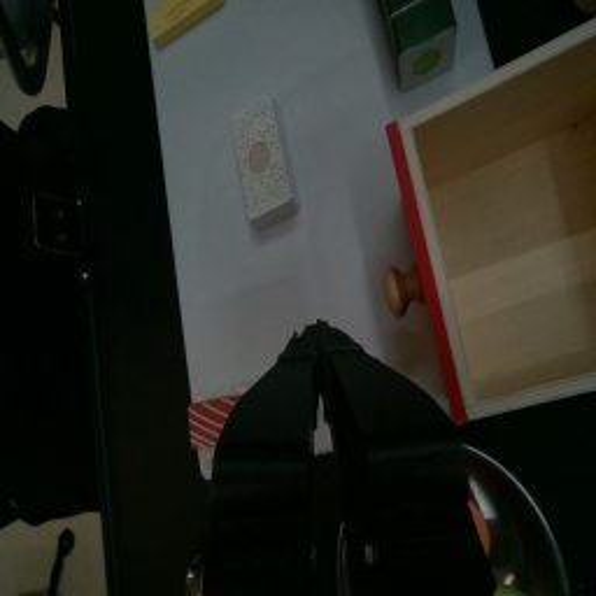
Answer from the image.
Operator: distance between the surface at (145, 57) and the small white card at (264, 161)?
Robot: 0.185 m
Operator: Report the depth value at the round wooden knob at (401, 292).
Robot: 0.220 m
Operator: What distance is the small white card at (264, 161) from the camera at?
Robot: 0.290 m
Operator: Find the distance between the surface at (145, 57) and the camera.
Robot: 0.371 m
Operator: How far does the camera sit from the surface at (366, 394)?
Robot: 0.090 m
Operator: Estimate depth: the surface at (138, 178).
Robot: 0.357 m
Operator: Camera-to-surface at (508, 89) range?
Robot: 0.171 m
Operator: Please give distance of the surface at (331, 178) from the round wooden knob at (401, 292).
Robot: 0.105 m
